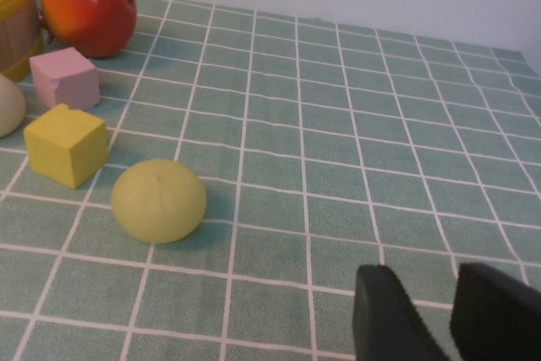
- For a two-finger grasp, how wide is the yellow cube, in centimeters? Number only.
= 5.4
- Looking at this photo, what's the depth of the yellow cube, in centimeters? Number only.
= 28.0
